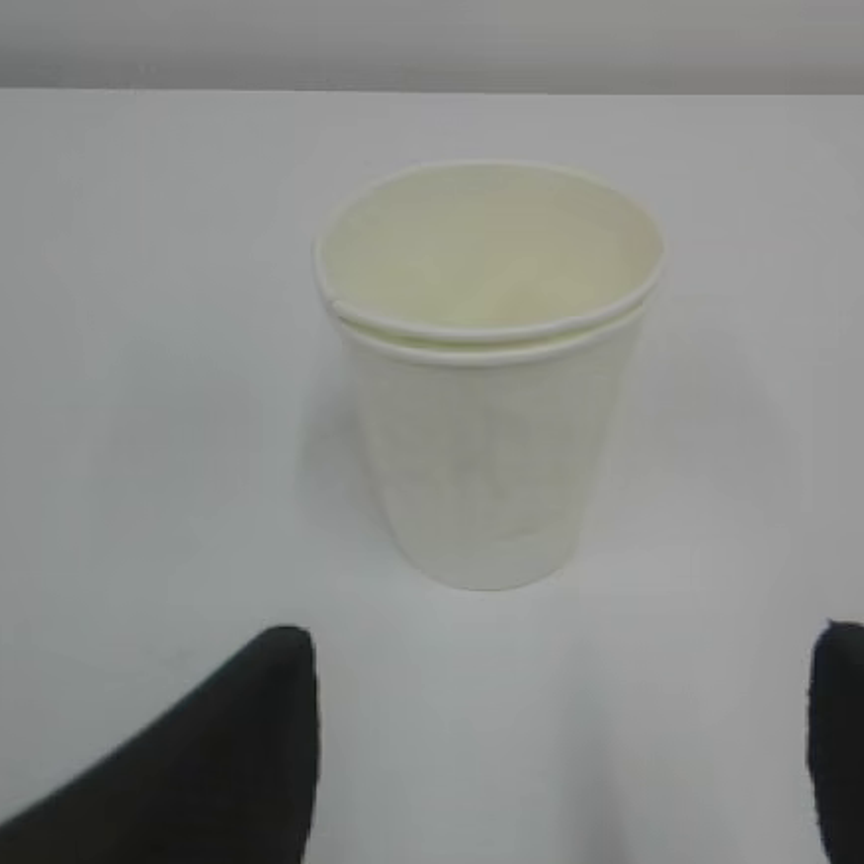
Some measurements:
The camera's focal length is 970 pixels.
Find the left/right offset of the white paper cup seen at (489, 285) relative to the tips of the gripper. Roughly is fine.
2 cm left.
After going 10 cm forward, am I still short of the white paper cup?
[A] Yes
[B] No
A
In the camera on the hand, the white paper cup is how much up or down from the gripper center line?
[A] 2 cm down
[B] 2 cm up
B
